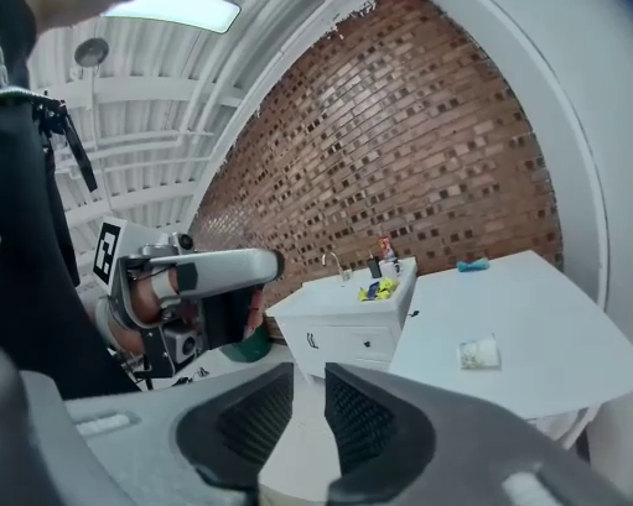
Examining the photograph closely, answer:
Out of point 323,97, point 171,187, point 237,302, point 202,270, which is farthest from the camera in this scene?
point 171,187

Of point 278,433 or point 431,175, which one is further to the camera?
point 431,175

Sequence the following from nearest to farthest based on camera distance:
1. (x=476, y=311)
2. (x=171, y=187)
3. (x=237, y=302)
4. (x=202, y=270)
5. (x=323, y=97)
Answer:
(x=202, y=270)
(x=237, y=302)
(x=476, y=311)
(x=323, y=97)
(x=171, y=187)

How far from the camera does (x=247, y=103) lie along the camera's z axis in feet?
4.45

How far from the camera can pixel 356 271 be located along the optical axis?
1.35 m

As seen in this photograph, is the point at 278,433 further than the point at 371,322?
No

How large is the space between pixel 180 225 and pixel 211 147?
234.6 centimetres

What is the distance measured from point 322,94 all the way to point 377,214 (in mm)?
903

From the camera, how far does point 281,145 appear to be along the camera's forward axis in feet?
4.62

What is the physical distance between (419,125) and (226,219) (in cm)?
222.2

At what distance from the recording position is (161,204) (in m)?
2.70

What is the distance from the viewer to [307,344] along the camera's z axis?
1.21 metres

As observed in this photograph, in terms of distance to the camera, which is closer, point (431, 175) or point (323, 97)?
point (431, 175)

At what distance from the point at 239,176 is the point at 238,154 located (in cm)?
23.2

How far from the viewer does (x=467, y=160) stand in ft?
2.50

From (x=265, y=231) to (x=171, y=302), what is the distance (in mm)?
1769

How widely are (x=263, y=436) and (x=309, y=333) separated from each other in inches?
46.31

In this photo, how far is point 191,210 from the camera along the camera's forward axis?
2.92 meters

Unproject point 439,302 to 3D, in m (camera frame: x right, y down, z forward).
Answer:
(0.472, 0.182, 0.633)

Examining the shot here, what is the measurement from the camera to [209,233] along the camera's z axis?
2666mm

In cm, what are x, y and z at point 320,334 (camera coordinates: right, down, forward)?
(2.6, 50.8, 109.6)

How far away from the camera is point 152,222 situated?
300.0 cm

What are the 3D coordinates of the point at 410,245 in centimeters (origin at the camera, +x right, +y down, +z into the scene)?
(57.1, -5.1, 107.7)
